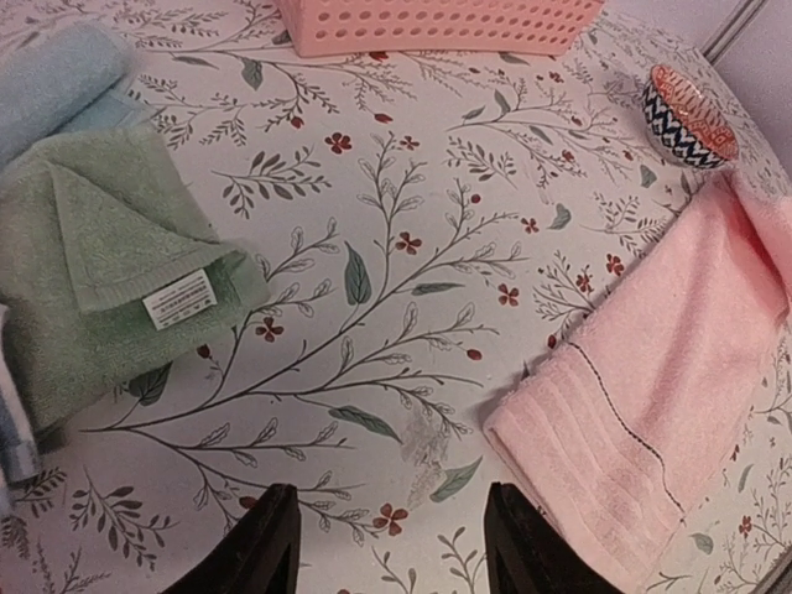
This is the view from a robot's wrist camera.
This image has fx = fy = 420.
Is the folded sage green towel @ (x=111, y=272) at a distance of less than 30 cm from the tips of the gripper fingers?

yes

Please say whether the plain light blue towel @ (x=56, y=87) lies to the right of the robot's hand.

no

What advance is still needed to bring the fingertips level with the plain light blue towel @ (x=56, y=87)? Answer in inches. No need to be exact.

Close to 6 in.

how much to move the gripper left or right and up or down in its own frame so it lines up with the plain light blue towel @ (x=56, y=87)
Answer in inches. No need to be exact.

To line the gripper up with the plain light blue towel @ (x=56, y=87) in its own frame, it should move 8 in to the left and 5 in up.

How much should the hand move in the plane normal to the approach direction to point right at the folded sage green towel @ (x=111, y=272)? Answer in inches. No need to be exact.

Go 5 in to the left and 1 in up.

